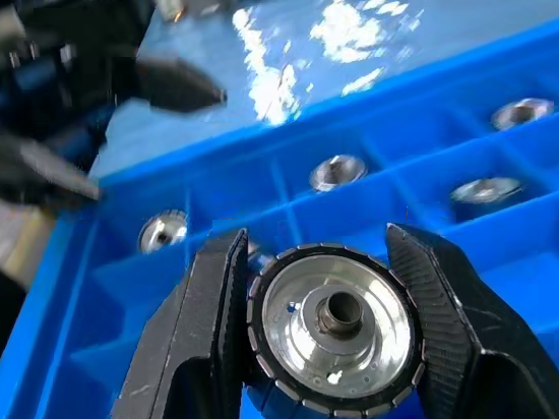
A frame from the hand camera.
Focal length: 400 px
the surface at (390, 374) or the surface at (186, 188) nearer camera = the surface at (390, 374)
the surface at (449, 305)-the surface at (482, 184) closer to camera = the surface at (449, 305)
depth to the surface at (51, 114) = 17.2 centimeters
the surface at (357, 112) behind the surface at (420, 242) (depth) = 13.4 centimeters
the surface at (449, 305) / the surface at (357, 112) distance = 16.6 centimeters
